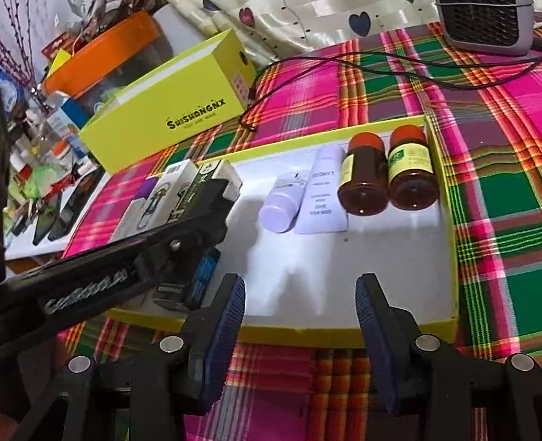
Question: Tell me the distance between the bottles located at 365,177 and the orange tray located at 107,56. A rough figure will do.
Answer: About 578 millimeters, straight-line.

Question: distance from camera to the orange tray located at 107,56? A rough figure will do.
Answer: 514 millimeters or so.

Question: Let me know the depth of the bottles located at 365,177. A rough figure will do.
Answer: Maybe 191 millimeters.

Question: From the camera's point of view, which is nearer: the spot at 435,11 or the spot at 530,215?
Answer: The spot at 530,215, I think.

